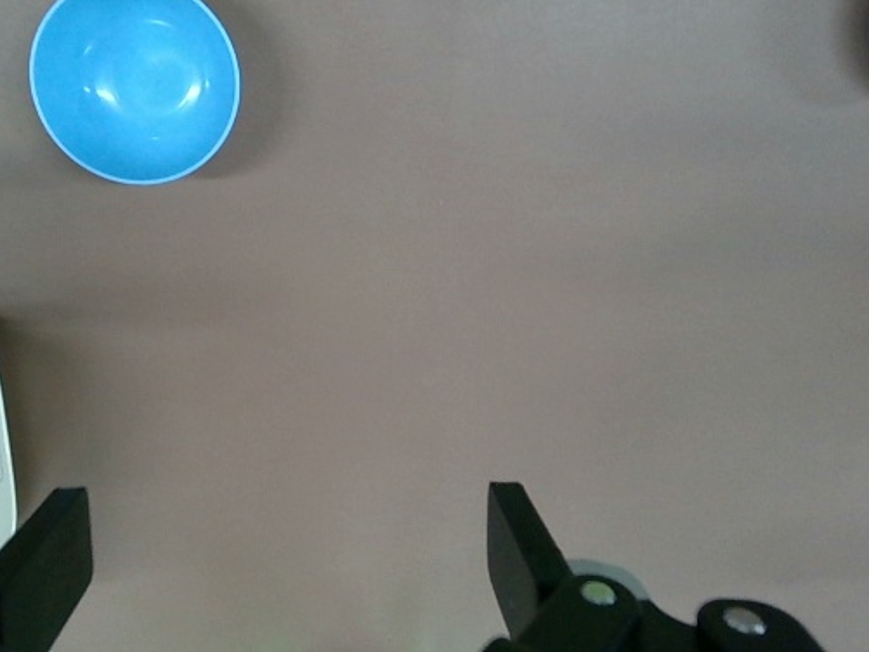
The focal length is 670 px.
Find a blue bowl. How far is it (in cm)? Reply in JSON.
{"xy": [134, 75], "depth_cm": 47.0}
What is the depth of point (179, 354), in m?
0.55
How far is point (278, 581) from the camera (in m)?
0.61
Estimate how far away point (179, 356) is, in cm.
54.6
